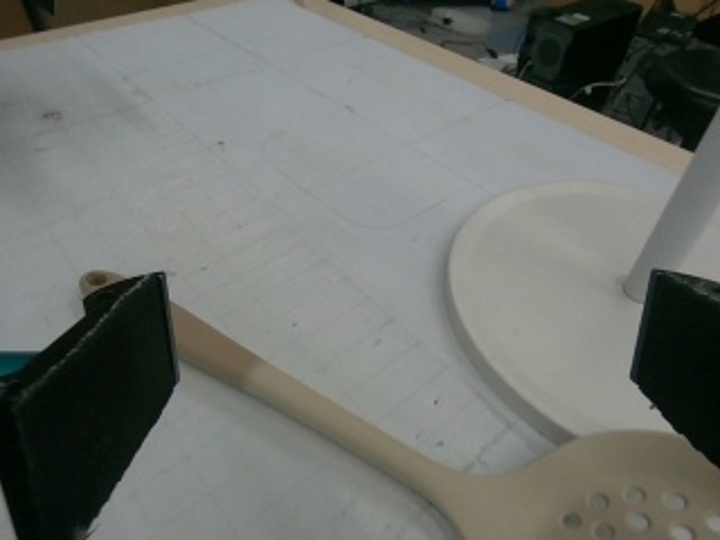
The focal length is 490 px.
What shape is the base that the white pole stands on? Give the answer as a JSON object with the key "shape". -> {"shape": "round"}
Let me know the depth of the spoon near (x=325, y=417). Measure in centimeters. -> 21
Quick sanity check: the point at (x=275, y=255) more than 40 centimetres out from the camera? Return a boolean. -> false
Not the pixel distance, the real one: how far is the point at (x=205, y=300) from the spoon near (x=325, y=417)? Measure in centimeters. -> 10
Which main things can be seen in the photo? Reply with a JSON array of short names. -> ["slotted spoon", "round base with a pole", "table", "gripper fingers", "black box-shaped device in the background"]
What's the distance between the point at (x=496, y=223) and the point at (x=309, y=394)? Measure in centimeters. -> 16
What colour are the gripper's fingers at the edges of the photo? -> The gripper's fingers are black.
